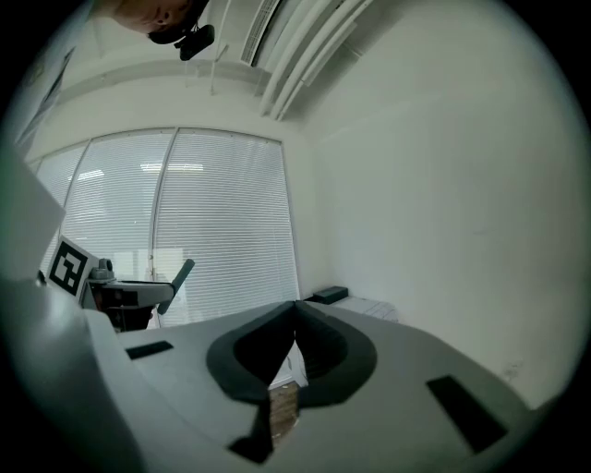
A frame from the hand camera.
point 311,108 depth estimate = 128 cm.
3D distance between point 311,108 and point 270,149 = 75 cm.
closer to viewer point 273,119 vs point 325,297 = Point 325,297.
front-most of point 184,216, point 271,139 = Point 184,216.
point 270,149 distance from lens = 125 cm.
